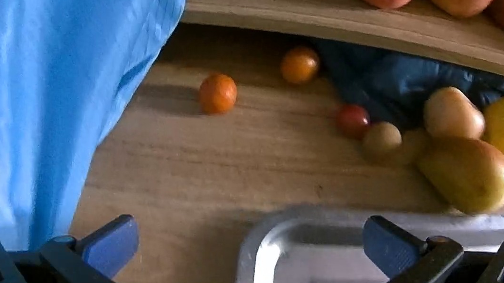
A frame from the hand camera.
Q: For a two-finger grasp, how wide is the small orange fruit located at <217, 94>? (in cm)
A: 3.4 centimeters
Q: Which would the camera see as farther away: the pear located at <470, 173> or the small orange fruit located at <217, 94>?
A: the small orange fruit
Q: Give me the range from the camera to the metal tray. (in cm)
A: 24.1 centimeters
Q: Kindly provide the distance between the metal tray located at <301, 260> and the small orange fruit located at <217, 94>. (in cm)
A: 15.9 centimeters
